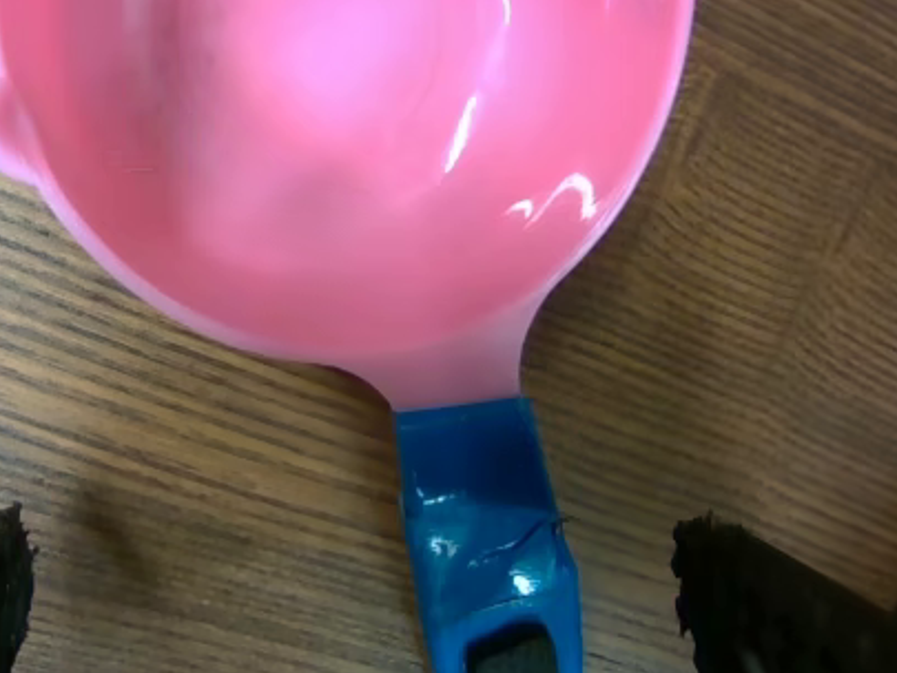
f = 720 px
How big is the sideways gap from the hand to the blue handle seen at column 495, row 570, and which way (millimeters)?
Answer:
For the blue handle seen at column 495, row 570: 18 mm to the right.
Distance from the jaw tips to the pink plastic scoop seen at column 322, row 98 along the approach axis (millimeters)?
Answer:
It's 34 mm.
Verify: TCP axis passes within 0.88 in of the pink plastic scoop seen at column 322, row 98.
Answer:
no
